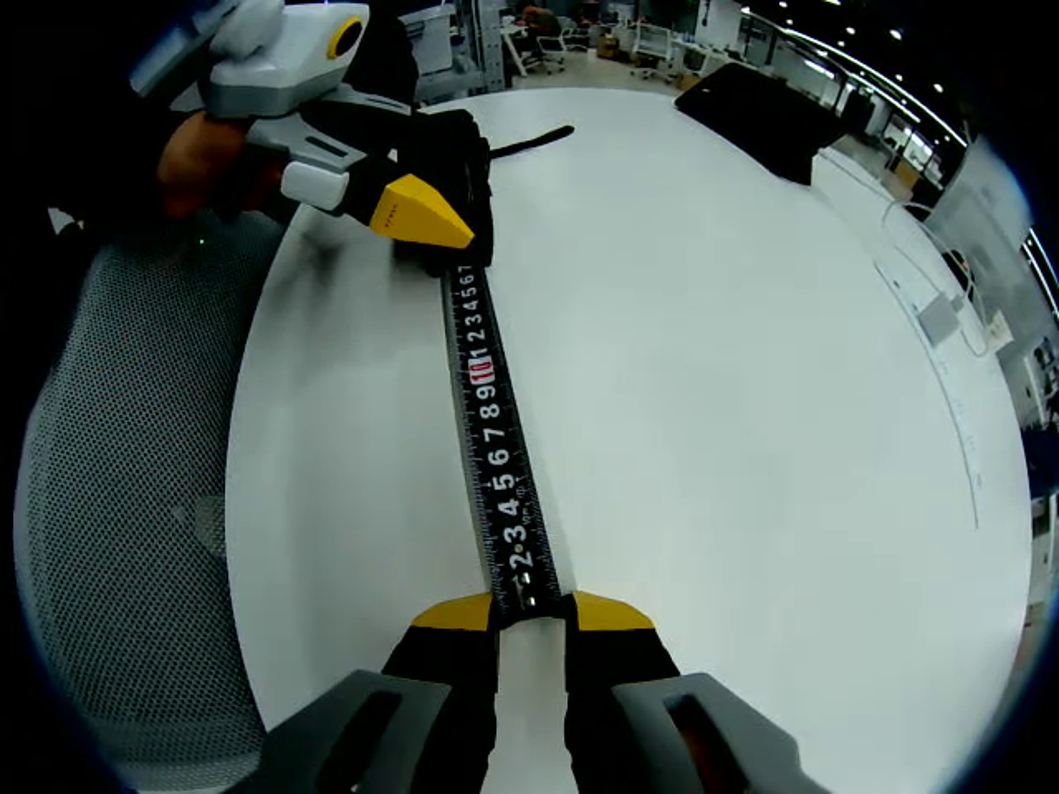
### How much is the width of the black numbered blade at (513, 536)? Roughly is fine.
~22 mm.

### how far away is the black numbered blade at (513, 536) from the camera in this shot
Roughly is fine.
~114 mm.

